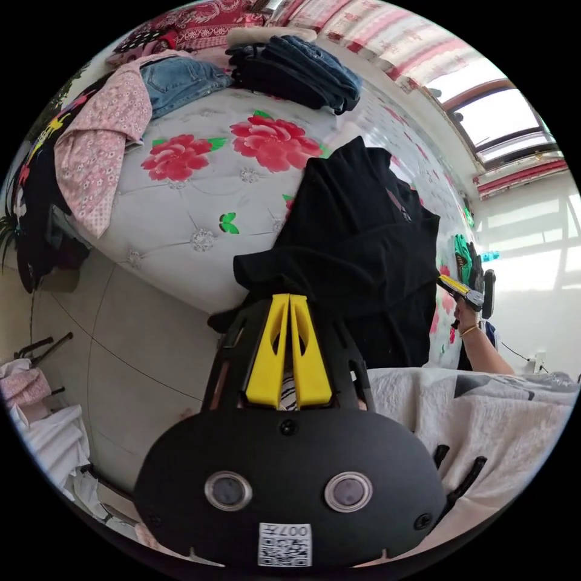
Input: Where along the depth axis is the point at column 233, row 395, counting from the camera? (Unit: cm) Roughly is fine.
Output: Approximately 6 centimetres
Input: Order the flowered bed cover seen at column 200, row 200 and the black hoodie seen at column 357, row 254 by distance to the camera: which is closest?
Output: The flowered bed cover
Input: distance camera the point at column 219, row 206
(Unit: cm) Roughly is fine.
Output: Approximately 22 centimetres
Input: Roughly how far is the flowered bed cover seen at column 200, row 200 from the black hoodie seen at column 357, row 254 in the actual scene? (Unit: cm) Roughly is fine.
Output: Approximately 28 centimetres
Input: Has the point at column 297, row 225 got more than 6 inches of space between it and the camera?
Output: Yes
